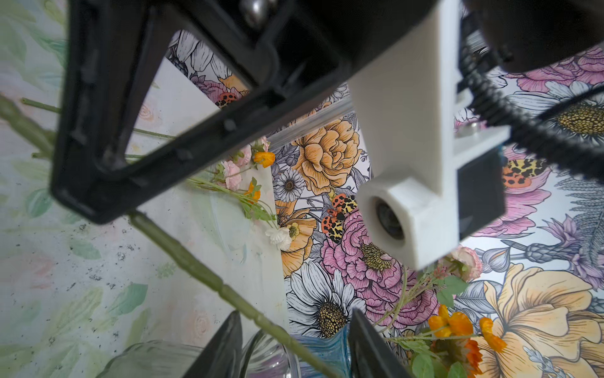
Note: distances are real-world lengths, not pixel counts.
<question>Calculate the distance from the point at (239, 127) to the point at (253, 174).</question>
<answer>66.0 cm</answer>
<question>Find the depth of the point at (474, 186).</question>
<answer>7.3 cm</answer>
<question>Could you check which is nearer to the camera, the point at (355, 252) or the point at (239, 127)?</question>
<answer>The point at (239, 127)</answer>
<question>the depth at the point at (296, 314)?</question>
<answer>64.9 cm</answer>
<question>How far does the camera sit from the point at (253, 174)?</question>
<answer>70.0 cm</answer>
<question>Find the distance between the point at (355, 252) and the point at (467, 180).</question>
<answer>59.0 cm</answer>
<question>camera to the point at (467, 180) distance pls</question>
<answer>7.2 cm</answer>
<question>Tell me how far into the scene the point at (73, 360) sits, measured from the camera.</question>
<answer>22.6 cm</answer>
